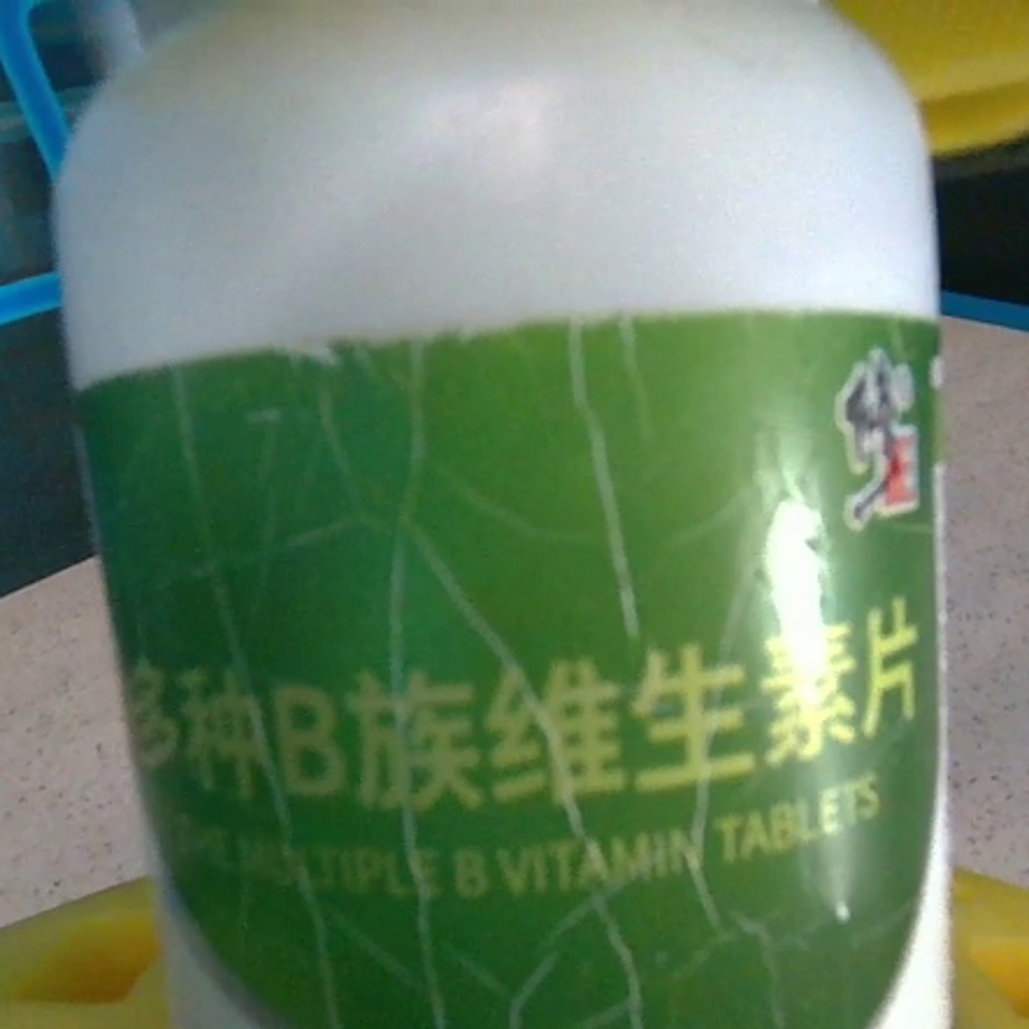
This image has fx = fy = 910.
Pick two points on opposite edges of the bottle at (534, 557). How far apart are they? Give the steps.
Actual size ≈ 5.0 cm
Endpoints: (106, 564), (935, 551)
Size in pixels = √((935 − 106)² + (564 − 551)²) = 829 px
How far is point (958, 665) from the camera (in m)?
0.368
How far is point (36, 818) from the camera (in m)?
0.365
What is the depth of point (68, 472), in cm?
51.8
